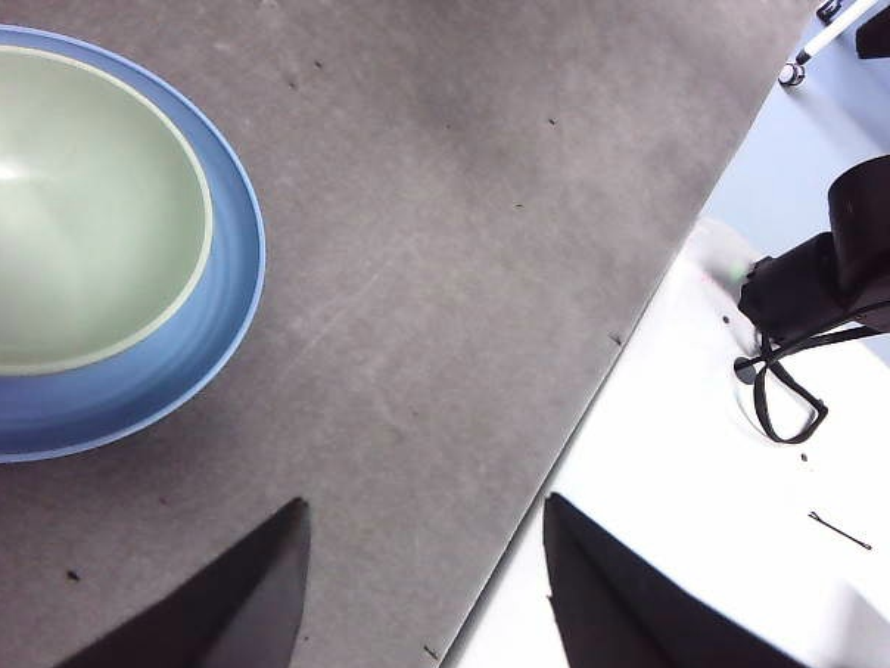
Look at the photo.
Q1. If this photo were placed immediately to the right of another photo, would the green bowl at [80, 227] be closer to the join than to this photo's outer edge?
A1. Yes

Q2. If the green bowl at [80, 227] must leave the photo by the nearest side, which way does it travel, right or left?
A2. Left

